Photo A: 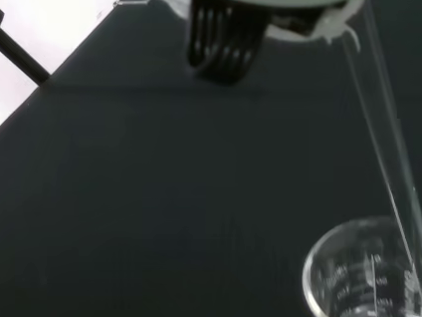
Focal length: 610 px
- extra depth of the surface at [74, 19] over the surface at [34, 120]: 186 cm
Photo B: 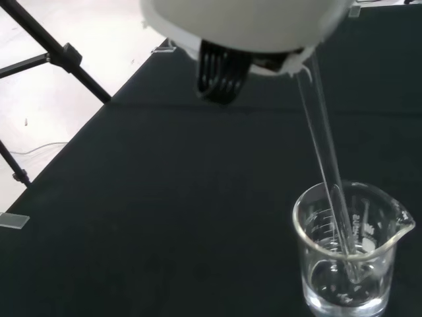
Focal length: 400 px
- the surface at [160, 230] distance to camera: 41 cm
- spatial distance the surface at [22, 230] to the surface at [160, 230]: 16 cm
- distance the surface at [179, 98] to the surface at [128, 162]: 15 cm
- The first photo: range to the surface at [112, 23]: 70 cm
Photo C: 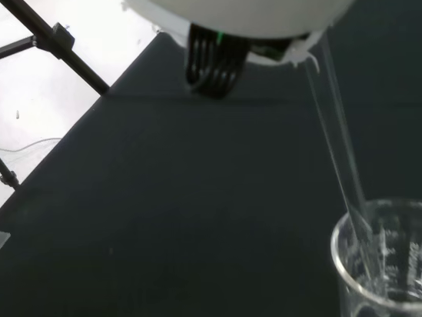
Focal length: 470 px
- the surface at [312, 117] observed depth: 49 cm
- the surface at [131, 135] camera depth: 53 cm
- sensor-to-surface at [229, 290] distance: 35 cm
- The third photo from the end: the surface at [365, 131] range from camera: 47 cm
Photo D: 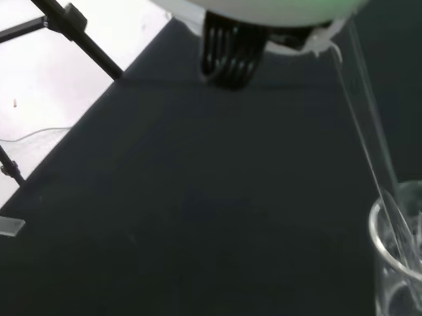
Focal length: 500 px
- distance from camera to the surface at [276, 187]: 43 cm
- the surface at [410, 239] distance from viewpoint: 29 cm
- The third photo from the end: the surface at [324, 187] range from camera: 29 cm
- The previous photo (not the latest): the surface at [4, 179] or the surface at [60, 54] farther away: the surface at [4, 179]
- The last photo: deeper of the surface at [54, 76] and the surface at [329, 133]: the surface at [54, 76]
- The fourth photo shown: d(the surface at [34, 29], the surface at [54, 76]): 170 cm
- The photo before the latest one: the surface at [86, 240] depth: 42 cm
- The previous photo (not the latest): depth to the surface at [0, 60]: 260 cm
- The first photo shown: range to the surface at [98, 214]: 46 cm
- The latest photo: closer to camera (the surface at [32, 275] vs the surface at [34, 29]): the surface at [32, 275]
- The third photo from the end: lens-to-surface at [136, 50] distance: 254 cm
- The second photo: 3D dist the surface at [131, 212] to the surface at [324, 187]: 23 cm
